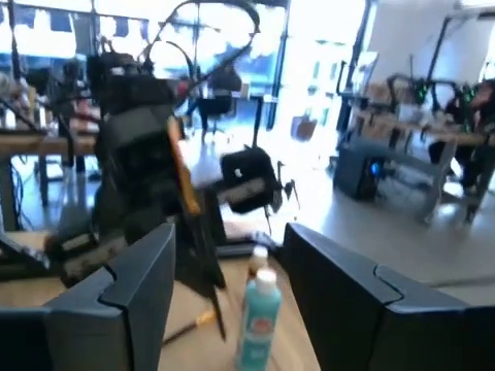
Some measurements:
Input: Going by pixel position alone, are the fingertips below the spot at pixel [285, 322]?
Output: Nope.
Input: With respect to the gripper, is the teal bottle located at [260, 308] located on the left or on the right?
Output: The teal bottle located at [260, 308]? right.
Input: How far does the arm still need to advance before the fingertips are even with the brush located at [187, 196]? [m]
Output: I'd say 0.131 meters.
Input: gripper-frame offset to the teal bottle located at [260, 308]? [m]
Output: It's 0.061 meters to the right, 0.257 meters down and 0.262 meters forward.
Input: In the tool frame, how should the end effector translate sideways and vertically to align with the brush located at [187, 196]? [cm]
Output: Aligning the claw with the brush located at [187, 196] in the gripper's own frame takes 2.4 centimeters to the left and 4.0 centimeters down.
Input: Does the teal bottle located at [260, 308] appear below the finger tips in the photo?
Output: Yep.
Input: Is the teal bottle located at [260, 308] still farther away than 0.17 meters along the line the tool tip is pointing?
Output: yep
